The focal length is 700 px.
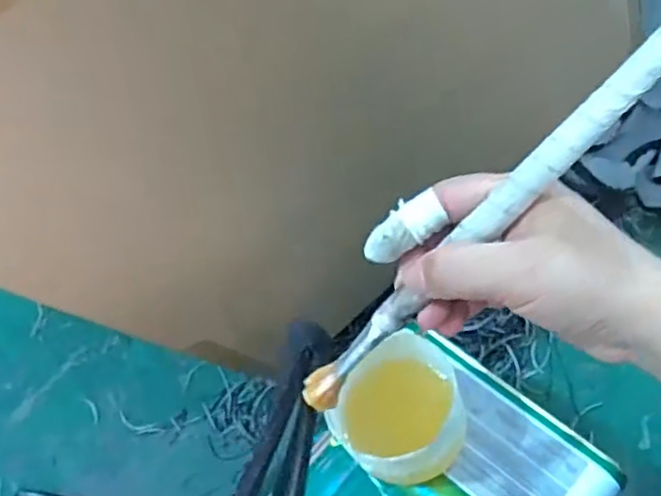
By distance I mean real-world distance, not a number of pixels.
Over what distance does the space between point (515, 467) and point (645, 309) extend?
0.976 ft

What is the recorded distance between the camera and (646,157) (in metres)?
0.836

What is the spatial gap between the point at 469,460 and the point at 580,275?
0.993 ft

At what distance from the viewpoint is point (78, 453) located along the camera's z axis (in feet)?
2.863

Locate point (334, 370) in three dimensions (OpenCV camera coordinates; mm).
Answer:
(4, 61, 348)

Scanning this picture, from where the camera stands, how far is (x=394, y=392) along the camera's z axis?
20.84 inches

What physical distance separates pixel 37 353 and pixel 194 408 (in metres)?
0.229

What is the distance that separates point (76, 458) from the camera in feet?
2.846

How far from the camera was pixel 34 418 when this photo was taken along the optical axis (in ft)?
2.994

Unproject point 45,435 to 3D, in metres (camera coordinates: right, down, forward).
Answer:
(-0.327, 0.227, 0.896)

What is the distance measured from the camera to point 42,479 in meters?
0.862

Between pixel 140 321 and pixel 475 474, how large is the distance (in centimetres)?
32.9

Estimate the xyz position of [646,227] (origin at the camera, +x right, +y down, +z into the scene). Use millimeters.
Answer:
(414, -28, 857)

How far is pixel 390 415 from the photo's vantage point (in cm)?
53.0

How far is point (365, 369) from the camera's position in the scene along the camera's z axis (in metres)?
0.527

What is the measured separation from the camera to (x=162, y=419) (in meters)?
0.871

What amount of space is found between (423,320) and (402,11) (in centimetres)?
35.5
